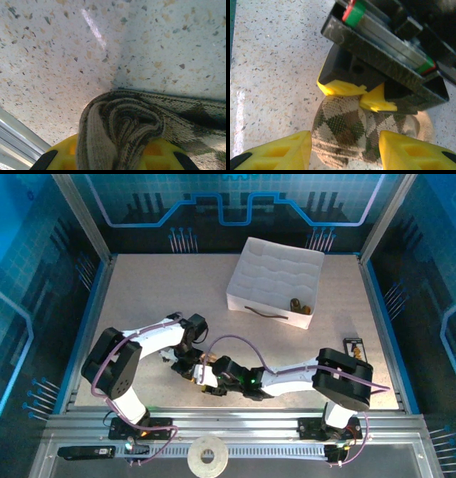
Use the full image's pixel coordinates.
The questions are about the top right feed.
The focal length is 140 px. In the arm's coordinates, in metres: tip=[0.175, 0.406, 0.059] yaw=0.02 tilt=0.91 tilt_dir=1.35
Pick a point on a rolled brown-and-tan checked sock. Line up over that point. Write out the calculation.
Rolled brown-and-tan checked sock: pixel (343, 131)
Spot straight below the gripper: (343, 138)
Error right in the picture ≈ -0.001 m
Error up in the picture ≈ 0.005 m
Picture right, in the arm's axes = (cos(yaw), sin(yaw)) = (cos(0.02), sin(0.02)) = (1.000, 0.020)
Picture up, in the arm's axes = (-sin(yaw), cos(yaw)) = (-0.020, 1.000)
Move = error right × picture right + error up × picture up = -0.001 × (1.000, 0.020) + 0.005 × (-0.020, 1.000) = (-0.001, 0.005) m
Target = tip + move = (0.175, 0.406) + (-0.001, 0.005) = (0.174, 0.411) m
Distance to move = √((-0.001)² + 0.005²) = 0.005 m
Already lined up (within 0.02 m)? 0.005 < 0.02, so yes
